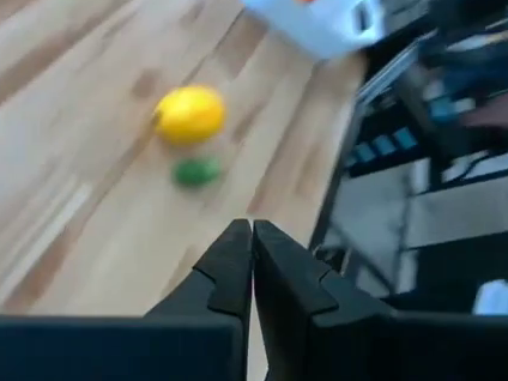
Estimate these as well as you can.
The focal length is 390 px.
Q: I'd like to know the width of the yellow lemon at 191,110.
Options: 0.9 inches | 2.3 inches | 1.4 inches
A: 2.3 inches
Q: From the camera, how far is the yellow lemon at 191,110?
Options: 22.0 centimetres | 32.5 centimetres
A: 32.5 centimetres
